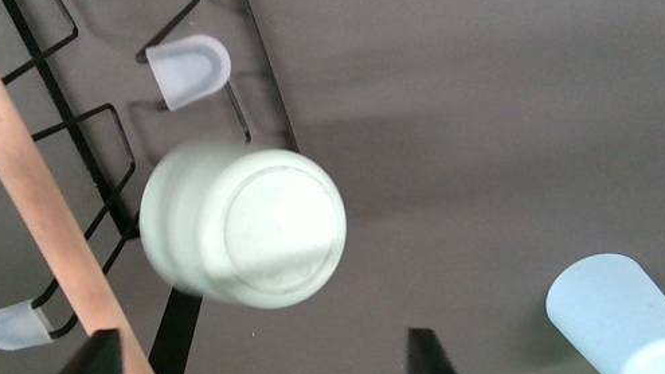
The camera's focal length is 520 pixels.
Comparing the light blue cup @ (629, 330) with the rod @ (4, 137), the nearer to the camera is the rod.
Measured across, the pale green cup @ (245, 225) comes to 6 centimetres.
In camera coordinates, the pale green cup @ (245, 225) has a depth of 19 centimetres.
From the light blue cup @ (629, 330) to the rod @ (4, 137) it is 36 centimetres.
